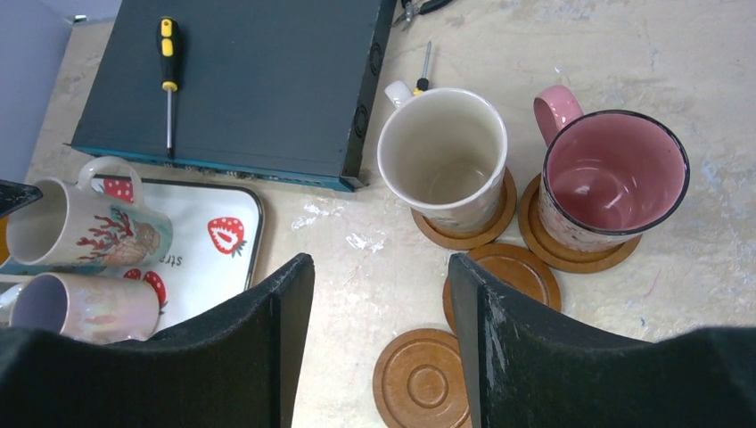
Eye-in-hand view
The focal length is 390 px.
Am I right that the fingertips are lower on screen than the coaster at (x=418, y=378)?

No.

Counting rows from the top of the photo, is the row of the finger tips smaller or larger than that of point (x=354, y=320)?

Smaller.

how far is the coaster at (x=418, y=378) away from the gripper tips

About 271 mm.

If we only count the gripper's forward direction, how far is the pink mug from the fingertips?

About 167 mm.

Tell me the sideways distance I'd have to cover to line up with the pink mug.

Right: 211 mm.

